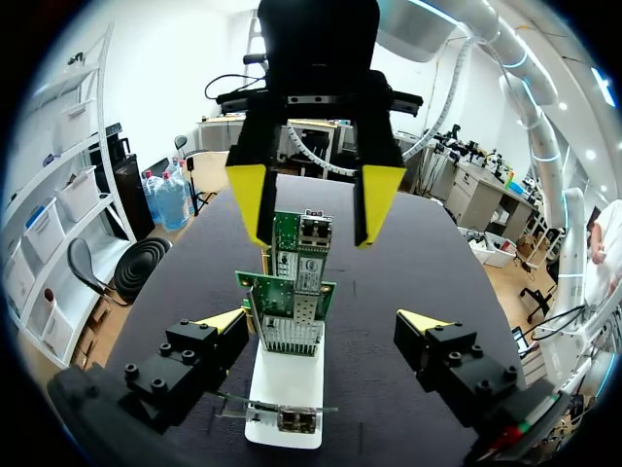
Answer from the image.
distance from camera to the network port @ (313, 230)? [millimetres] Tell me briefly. The range from the camera to the network port @ (313, 230) is 101 millimetres.
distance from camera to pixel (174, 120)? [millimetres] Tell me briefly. The range from the camera to pixel (174, 120) is 1613 millimetres.
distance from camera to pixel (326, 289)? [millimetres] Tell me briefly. The range from the camera to pixel (326, 289) is 134 millimetres.
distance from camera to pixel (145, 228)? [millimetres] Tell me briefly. The range from the camera to pixel (145, 228) is 1291 millimetres.
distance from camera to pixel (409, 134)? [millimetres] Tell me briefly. The range from the camera to pixel (409, 134) is 2294 millimetres.
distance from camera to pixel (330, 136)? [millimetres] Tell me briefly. The range from the camera to pixel (330, 136) is 2029 millimetres.
